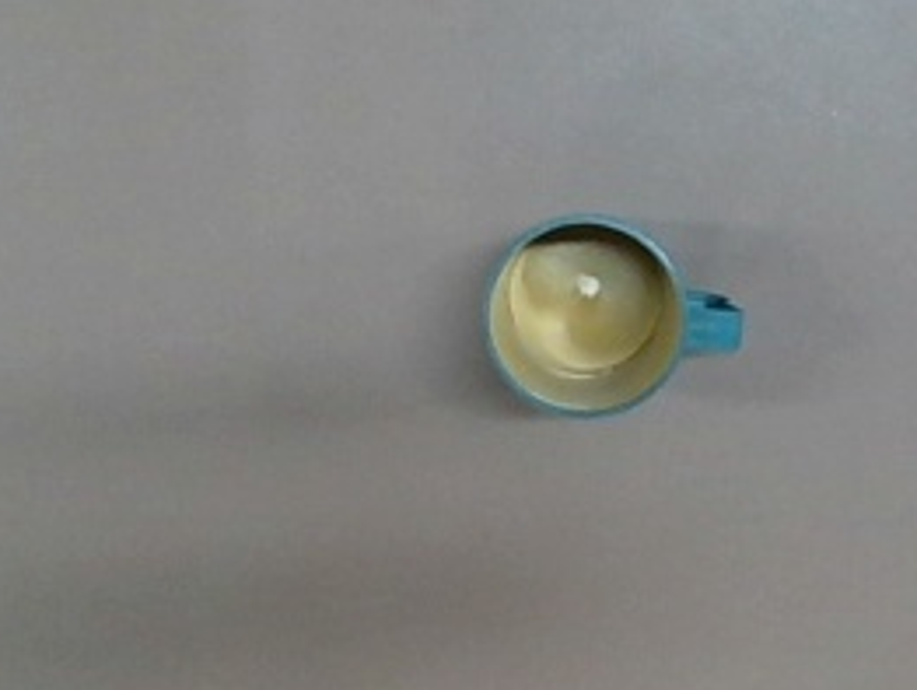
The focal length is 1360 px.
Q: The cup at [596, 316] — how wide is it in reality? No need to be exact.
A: 4 inches.
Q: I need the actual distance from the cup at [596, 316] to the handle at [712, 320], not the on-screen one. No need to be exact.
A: 2 inches.
